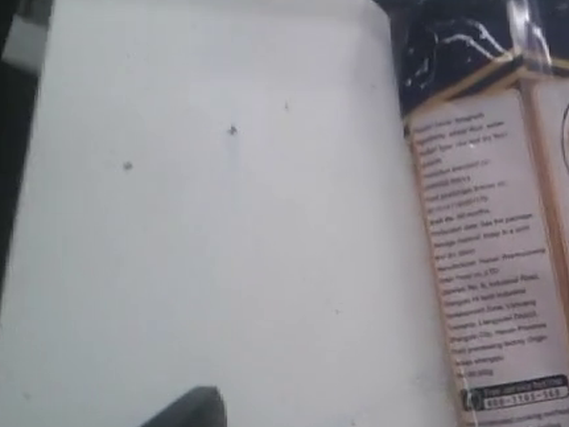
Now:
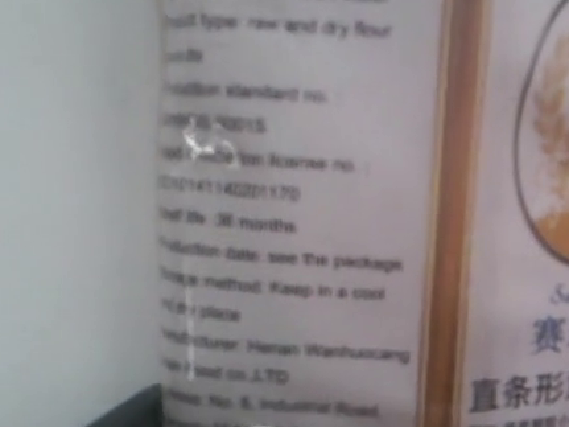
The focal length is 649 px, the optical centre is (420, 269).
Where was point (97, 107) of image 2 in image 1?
[397, 198]
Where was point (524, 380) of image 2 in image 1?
out of view
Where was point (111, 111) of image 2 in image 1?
[402, 198]
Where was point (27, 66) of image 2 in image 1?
[369, 189]
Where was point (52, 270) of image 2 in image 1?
[390, 267]
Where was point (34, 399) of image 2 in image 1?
[392, 323]
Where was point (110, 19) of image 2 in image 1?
[396, 164]
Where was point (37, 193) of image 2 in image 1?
[380, 237]
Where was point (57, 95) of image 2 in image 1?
[381, 197]
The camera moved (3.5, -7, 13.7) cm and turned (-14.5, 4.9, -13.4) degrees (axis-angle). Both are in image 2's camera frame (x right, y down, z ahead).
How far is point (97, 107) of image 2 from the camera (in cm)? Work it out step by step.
Same point in image 1: (397, 198)
Lens distortion: small
Corrected for the turn = (397, 198) rotated by (14.5, -4.9, 13.4) degrees = (377, 13)
Disparity in x = 377 - 97 = 280 px
Pixels from centre = 377 - 420 = -43 px
Depth = (focal length * move right - pixels from centre * move ahead) / disparity = (649 * 3.5 - (-43) * 13.7) / 280 = (2271.5 - (-589.1)) / 280 = 2860.6 / 280 = 10.2 cm
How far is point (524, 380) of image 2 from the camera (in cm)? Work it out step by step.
Same point in image 1: out of view, so can't triangulate
Depth ~ 9.8 cm
